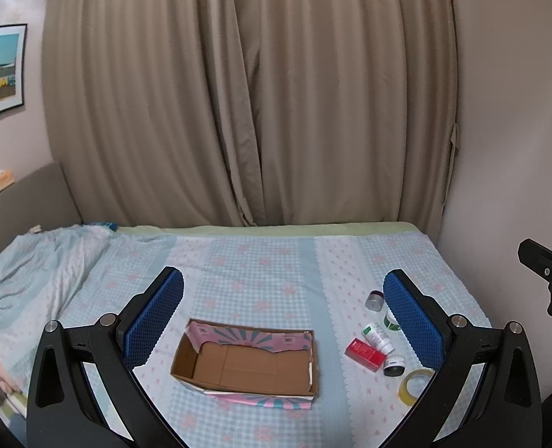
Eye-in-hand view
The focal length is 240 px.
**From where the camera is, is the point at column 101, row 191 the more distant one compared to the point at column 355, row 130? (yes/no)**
Yes.

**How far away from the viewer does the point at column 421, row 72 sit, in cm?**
The scene depth at the point at column 421, row 72 is 66.1 centimeters.

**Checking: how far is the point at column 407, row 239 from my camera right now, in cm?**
Looking through the camera, the point at column 407, row 239 is about 98.2 centimeters away.

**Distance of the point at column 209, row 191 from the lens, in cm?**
From the look of it, the point at column 209, row 191 is 104.6 centimeters from the camera.

